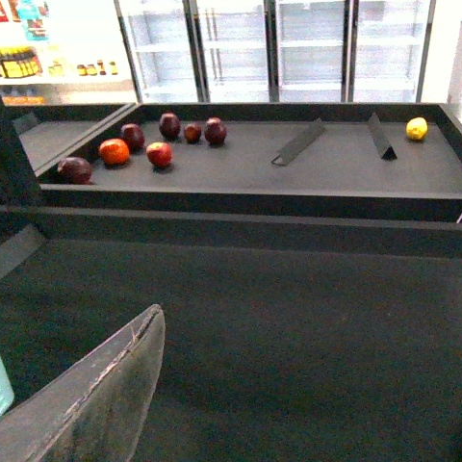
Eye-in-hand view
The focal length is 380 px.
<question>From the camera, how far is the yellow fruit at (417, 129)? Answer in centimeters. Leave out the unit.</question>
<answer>127.8</answer>
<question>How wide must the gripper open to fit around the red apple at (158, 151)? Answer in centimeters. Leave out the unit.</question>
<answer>7.1</answer>
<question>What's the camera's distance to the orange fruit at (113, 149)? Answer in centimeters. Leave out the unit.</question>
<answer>114.3</answer>
